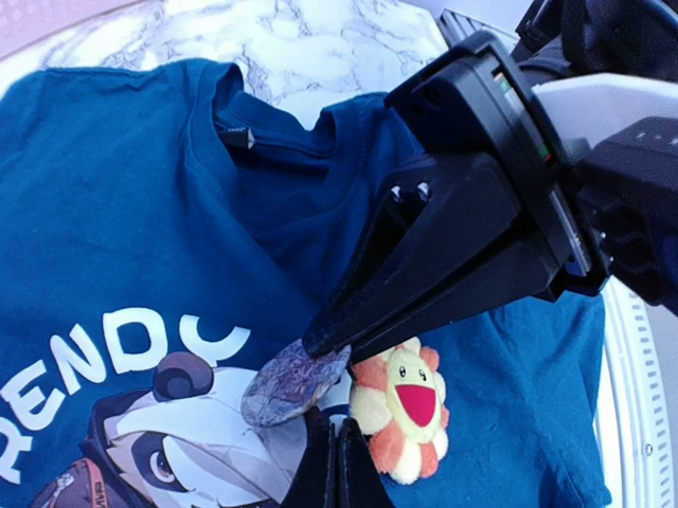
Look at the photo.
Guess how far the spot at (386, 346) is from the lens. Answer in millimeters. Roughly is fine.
Approximately 105 mm
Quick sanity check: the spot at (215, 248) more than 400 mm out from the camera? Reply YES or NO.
NO
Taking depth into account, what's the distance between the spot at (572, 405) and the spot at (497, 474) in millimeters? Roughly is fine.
Approximately 68 mm
